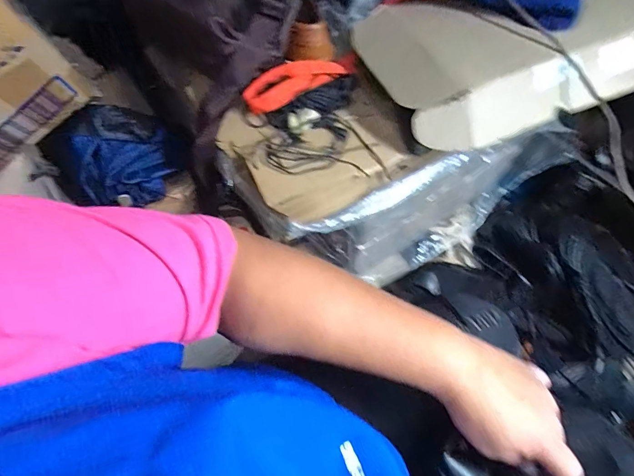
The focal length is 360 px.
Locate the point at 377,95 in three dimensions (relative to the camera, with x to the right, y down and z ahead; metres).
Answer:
(0.087, -0.206, 0.527)

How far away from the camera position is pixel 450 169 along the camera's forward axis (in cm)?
49.9

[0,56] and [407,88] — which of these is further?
[407,88]

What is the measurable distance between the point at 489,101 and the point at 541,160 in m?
0.282

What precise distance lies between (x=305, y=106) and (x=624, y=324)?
705mm

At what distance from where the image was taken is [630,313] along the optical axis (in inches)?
26.67

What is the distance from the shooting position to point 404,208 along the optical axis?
0.522 meters

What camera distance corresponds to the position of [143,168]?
0.507 metres

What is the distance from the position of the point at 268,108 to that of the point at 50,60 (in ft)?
0.762

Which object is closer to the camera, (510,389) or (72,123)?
(510,389)

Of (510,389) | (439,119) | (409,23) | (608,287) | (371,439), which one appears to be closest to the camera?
(371,439)

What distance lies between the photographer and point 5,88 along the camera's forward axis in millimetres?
348

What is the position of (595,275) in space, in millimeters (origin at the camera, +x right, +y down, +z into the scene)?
(522, 70, 681)

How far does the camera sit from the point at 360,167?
18.06 inches

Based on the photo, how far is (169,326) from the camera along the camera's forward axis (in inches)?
8.73

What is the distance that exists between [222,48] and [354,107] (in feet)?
0.619

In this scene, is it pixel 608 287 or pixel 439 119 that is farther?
pixel 608 287

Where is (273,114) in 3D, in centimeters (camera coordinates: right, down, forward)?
(-5.8, -16.4, 48.1)

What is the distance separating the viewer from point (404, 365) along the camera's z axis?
0.273 meters

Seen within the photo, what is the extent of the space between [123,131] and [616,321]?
871 mm

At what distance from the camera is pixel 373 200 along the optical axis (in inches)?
19.11

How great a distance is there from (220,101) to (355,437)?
1.429ft

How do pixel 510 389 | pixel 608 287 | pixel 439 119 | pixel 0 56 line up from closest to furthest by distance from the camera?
1. pixel 510 389
2. pixel 0 56
3. pixel 439 119
4. pixel 608 287
